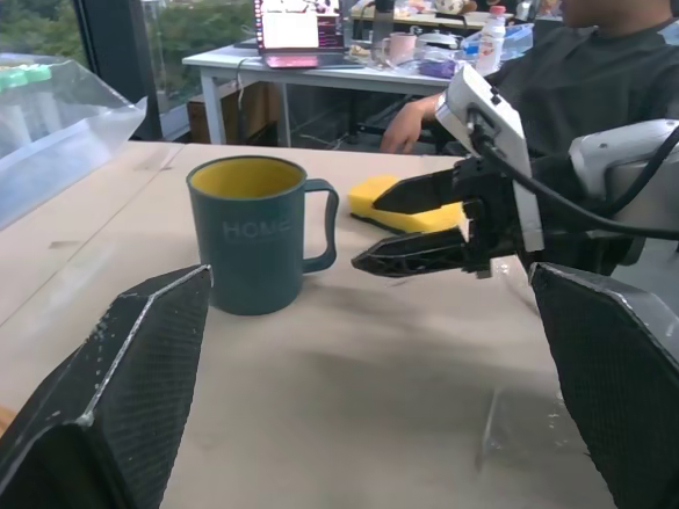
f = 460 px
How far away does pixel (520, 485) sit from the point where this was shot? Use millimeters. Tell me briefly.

The camera sees pixel (520, 485) at a depth of 222 millimeters.

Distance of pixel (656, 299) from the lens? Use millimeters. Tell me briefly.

Along the camera's viewing axis, pixel (656, 299) is 72 millimeters out.

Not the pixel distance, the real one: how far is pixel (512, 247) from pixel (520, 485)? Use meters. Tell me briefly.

The real-world distance between pixel (512, 247) and pixel (520, 485) is approximately 0.120 meters.

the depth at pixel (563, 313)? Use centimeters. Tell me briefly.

The estimated depth of pixel (563, 313) from the camera is 8.8 centimeters.

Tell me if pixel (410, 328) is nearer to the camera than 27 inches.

yes

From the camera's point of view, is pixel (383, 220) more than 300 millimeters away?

yes

